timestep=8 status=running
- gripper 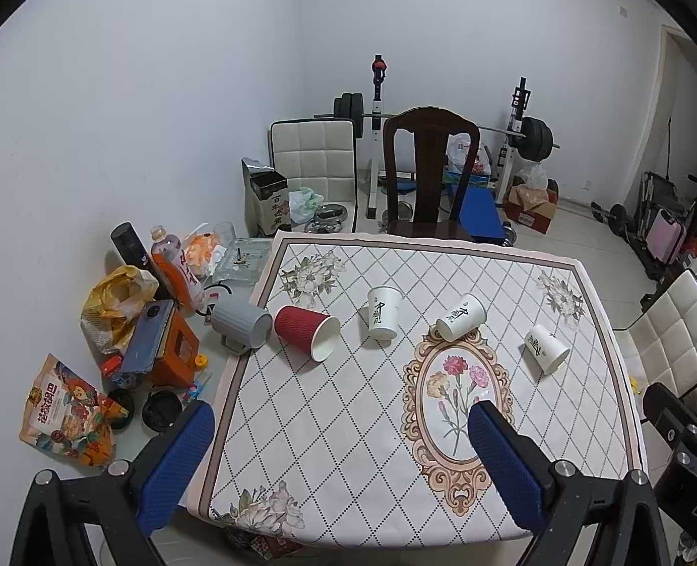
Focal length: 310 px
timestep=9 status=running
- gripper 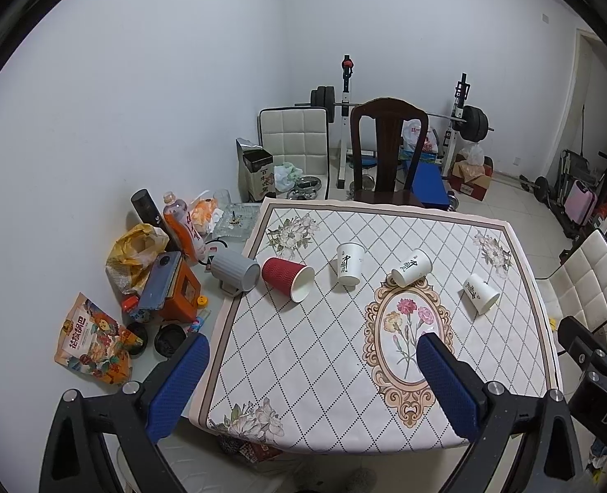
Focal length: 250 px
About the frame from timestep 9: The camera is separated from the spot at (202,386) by 44.5 centimeters.
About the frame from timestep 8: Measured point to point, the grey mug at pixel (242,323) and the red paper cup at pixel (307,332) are 12.5 centimeters apart.
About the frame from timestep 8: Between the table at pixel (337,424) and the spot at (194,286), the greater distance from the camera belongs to the spot at (194,286).
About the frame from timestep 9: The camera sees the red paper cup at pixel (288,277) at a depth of 53.3 centimeters.
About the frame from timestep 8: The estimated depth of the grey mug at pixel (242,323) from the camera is 53.7 centimeters.
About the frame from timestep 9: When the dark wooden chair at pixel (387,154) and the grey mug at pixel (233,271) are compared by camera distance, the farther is the dark wooden chair.
